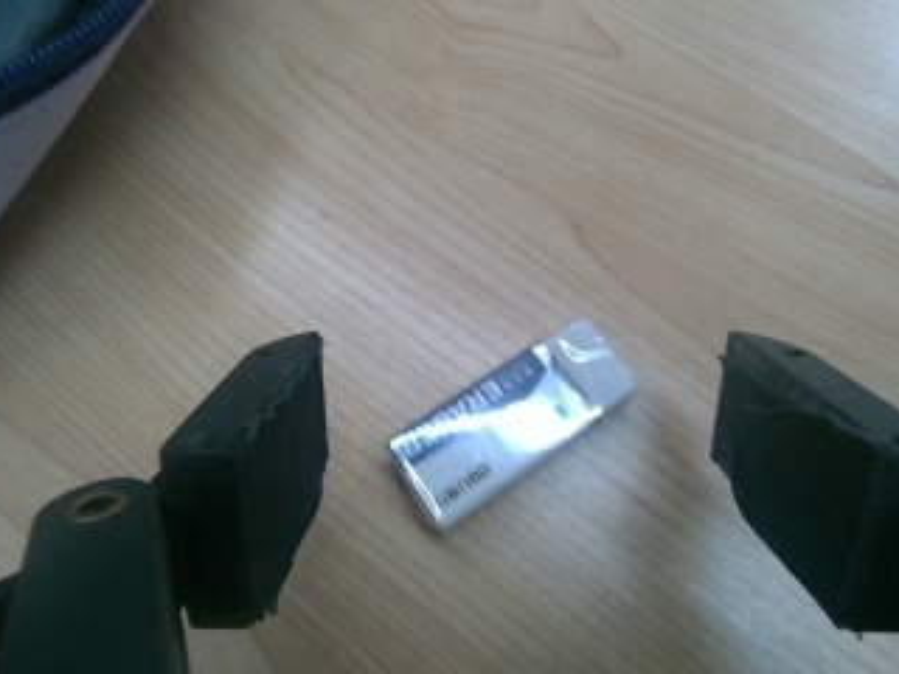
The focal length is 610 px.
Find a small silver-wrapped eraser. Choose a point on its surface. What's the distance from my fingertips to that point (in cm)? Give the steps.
Where the fingertips would meet: pixel (515, 383), depth ≈ 11.2 cm
Small silver-wrapped eraser: pixel (512, 417), depth ≈ 10.6 cm
Forward = object depth − fingertip depth = 10.6 − 11.2 = -0.6 cm
Right of the fingertips ≈ -0.1 cm
Down from the fingertips ≈ 0.5 cm
Total distance = √(forward² + right² + down²) = √((-0.6)² + (-0.1)² + 0.5²) = 0.8 cm
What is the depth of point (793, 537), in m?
0.076
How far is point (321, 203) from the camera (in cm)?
13.6
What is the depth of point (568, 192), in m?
0.137
